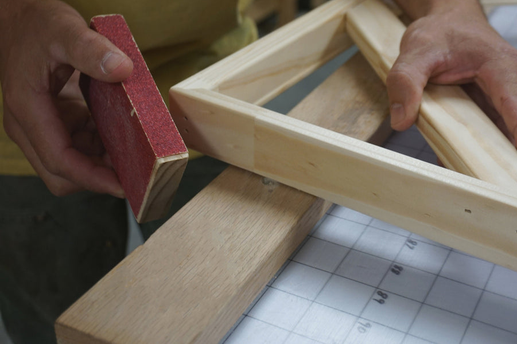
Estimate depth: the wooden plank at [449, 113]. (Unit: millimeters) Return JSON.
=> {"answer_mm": 560}
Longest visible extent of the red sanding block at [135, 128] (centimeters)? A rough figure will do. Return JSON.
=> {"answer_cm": 14}
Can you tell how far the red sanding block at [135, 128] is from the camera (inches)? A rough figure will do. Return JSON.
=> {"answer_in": 19}
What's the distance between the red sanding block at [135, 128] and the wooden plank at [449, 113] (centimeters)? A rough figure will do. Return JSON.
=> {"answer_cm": 23}
